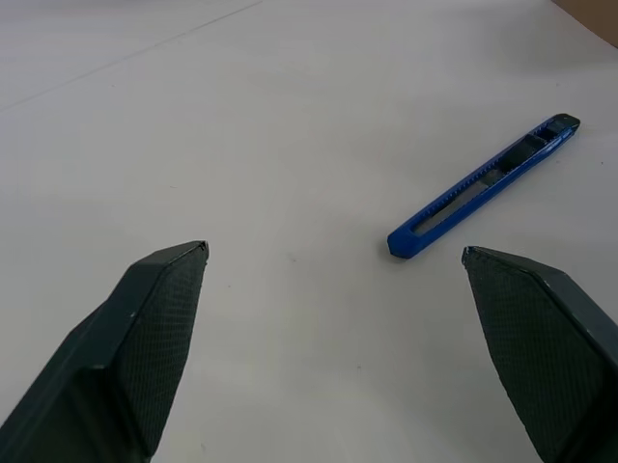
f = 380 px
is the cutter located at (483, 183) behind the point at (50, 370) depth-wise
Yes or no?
yes

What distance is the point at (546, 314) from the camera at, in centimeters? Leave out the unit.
6.8

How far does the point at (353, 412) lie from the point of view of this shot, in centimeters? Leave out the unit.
11.7

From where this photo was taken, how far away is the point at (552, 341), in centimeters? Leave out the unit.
6.6

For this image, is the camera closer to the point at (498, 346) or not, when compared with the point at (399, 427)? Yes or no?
yes

